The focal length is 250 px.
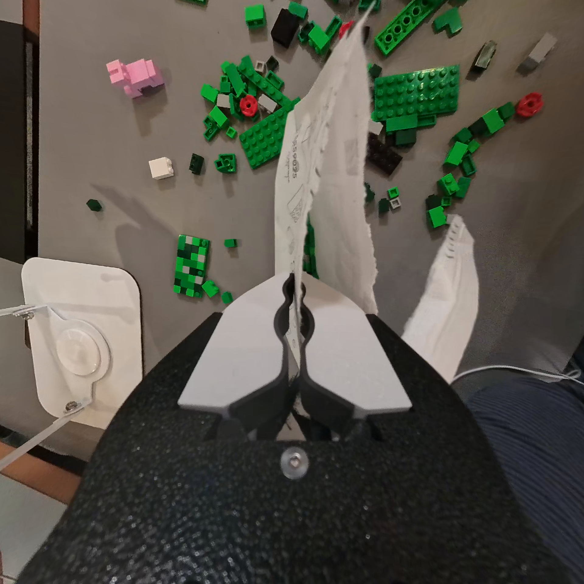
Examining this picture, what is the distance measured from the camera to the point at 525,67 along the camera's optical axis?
0.614 ft

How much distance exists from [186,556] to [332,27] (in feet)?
1.026

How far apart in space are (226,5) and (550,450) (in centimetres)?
45.3

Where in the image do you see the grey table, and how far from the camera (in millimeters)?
(95,110), 256 millimeters

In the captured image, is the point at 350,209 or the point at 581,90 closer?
the point at 350,209

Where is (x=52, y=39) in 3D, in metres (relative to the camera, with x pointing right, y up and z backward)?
(-0.244, 0.257, -0.249)

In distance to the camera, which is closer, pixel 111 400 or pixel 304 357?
pixel 304 357

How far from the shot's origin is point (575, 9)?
17.6cm

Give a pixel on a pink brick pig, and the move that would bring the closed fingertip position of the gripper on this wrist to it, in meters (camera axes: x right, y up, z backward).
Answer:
(136, 75), offset (-0.145, 0.190, -0.082)

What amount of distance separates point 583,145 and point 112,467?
33.4cm

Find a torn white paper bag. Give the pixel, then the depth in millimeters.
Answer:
[335, 177], 91 millimeters

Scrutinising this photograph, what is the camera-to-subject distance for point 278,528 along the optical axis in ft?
0.135

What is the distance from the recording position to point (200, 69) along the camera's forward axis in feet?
0.755

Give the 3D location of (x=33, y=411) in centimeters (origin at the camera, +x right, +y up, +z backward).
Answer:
(-38.1, -17.6, -36.1)

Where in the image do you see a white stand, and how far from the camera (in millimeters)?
(82, 341), 304 millimeters

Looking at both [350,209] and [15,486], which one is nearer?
[350,209]

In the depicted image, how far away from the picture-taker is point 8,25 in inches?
10.00

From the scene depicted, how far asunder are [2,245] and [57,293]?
0.097 metres

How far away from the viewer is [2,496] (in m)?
0.336

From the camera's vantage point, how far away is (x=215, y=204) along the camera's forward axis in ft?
0.830

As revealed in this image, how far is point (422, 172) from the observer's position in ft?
0.702
